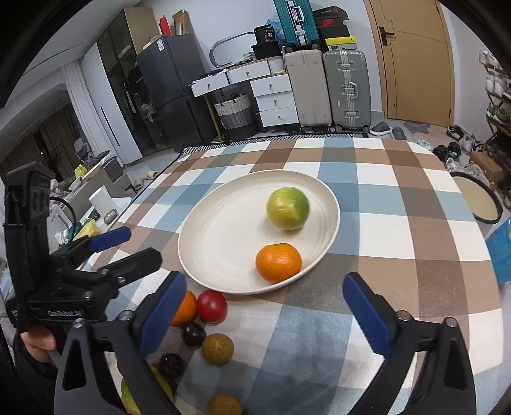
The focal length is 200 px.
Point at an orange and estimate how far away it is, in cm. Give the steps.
Location: (278, 262)
Opposite edges: (257, 271), (298, 251)
Span in the image = sqrt((298 - 257)^2 + (271 - 251)^2) = 46 px
Actual span: about 3.9 cm
Distance = focal length * actual span / span in the image = 200 * 3.9 / 46 = 17.0 cm
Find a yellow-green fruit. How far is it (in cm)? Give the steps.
Location: (288, 208)
Opposite edges: (278, 189), (299, 228)
Span in the image = sqrt((299 - 278)^2 + (228 - 189)^2) = 44 px
Actual span: about 4.8 cm
Distance = focal length * actual span / span in the image = 200 * 4.8 / 44 = 21.8 cm
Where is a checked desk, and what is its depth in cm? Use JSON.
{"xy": [399, 222], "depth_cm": 19.4}
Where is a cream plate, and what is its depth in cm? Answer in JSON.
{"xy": [211, 252], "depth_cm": 23.4}
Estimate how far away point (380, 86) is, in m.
1.550
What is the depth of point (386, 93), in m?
1.581
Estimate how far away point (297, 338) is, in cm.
14.1
